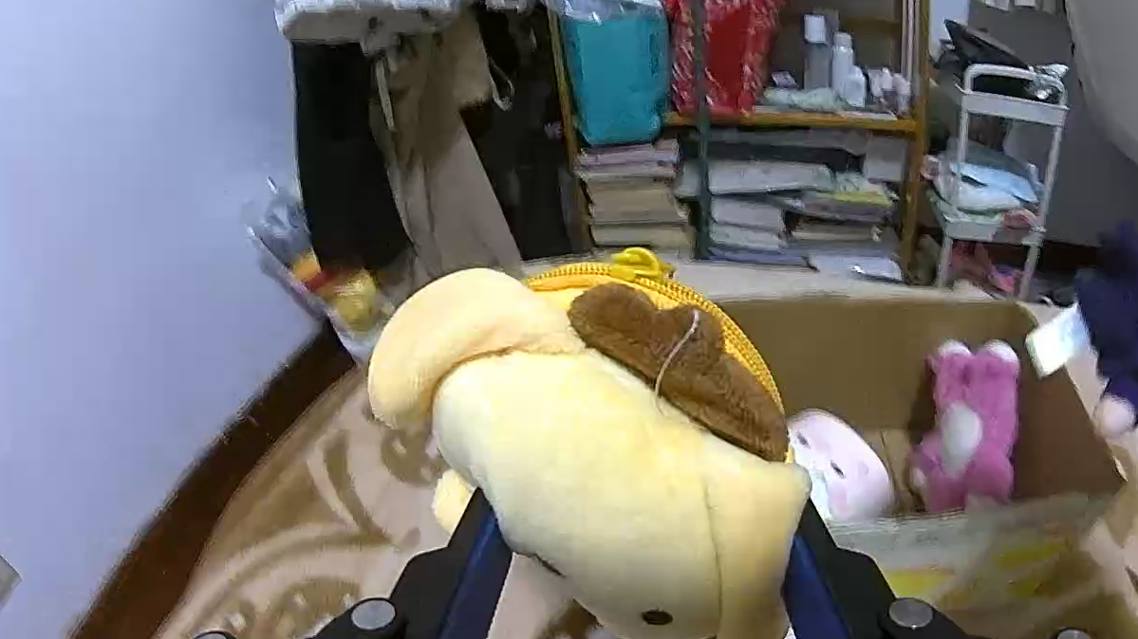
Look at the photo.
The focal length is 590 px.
- the yellow dog plush at (578,392) width estimate: 2.2 in.
- greater camera distance (the white cart at (962,226), the pink plush at (962,465)): The white cart.
- camera range to the yellow dog plush at (578,392): 3.9 in.
